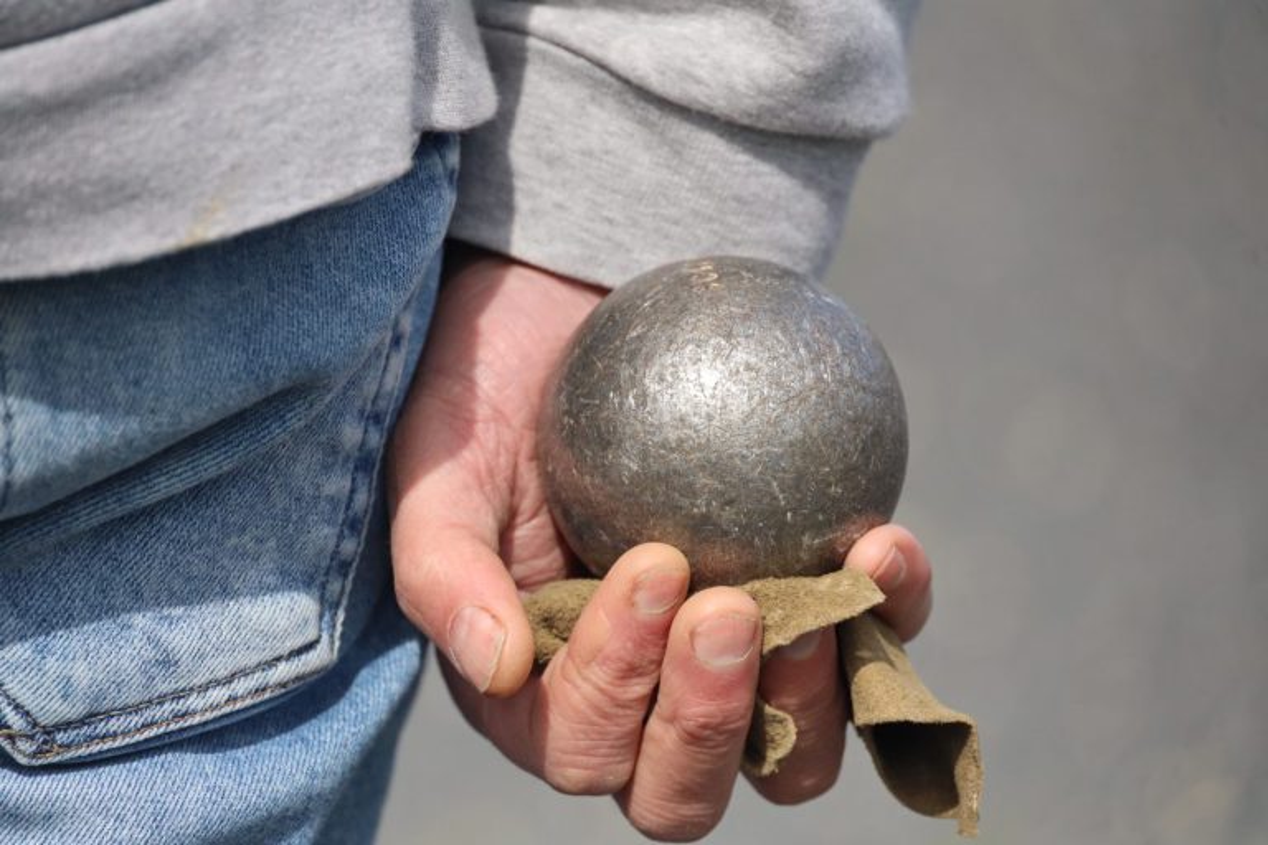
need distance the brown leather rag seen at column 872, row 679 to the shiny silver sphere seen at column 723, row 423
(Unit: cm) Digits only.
6.2
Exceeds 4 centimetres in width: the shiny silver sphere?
yes
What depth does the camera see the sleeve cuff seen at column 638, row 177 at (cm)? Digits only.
53.3
